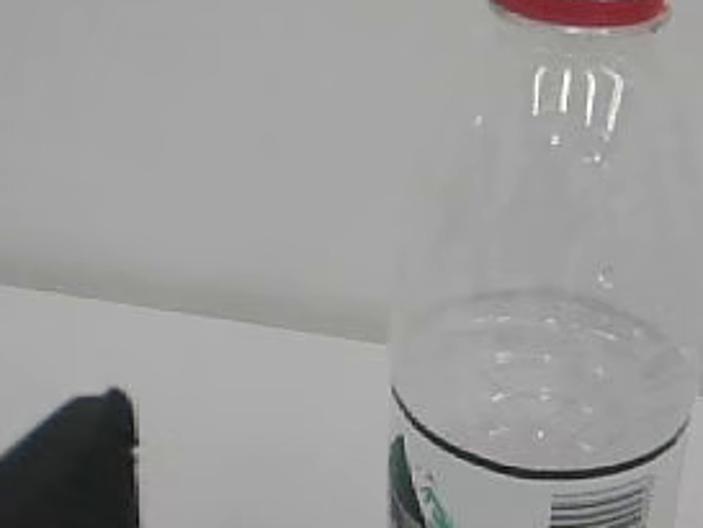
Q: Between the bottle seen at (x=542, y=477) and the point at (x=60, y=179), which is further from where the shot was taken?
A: Looks like the point at (x=60, y=179).
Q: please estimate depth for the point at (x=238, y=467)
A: The point at (x=238, y=467) sits about 43.3 centimetres away.
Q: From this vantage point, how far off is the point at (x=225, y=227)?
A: Somewhere near 51.0 centimetres.
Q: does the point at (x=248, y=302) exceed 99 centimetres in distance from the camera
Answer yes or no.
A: No.
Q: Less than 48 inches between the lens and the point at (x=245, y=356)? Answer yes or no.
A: Yes.
